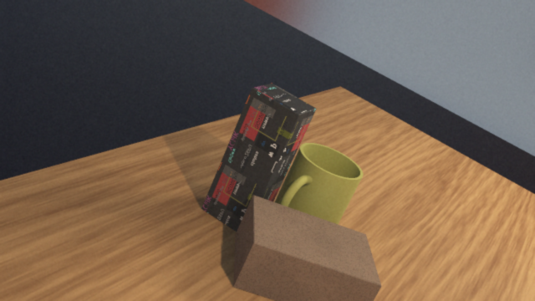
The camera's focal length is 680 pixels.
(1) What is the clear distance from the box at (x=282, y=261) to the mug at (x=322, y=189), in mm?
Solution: 4
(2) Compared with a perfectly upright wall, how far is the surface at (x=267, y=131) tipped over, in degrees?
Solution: 0
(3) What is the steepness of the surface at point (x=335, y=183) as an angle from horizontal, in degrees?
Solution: 90
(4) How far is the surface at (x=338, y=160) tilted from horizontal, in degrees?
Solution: 90
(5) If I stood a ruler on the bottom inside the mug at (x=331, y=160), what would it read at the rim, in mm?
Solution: 89
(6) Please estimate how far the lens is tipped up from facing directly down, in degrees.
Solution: 68
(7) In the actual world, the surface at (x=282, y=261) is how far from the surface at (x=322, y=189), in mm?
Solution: 136
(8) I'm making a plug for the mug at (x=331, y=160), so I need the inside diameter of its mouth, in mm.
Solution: 73
